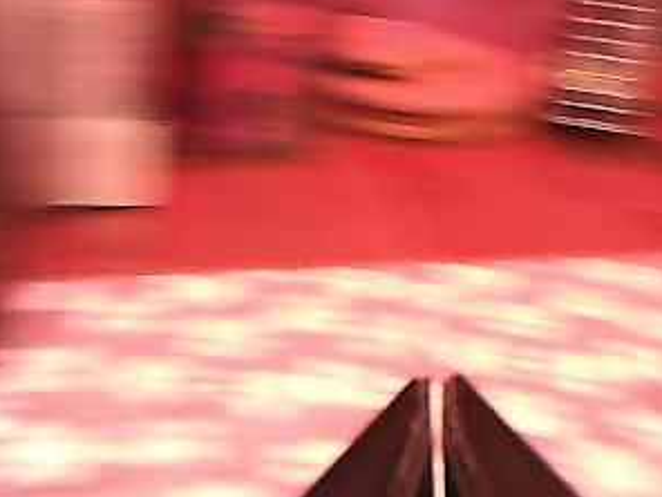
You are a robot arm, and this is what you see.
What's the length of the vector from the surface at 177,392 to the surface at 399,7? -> 66.6 cm.
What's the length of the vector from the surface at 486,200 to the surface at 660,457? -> 23.6 cm.
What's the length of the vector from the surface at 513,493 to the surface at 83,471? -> 29.7 cm.
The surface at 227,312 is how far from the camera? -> 46.6 cm.
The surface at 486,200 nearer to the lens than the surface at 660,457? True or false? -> False.
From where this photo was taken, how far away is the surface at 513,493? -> 9.6 cm.
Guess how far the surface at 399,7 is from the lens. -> 99.3 cm.
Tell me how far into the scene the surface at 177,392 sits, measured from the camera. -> 41.1 cm.
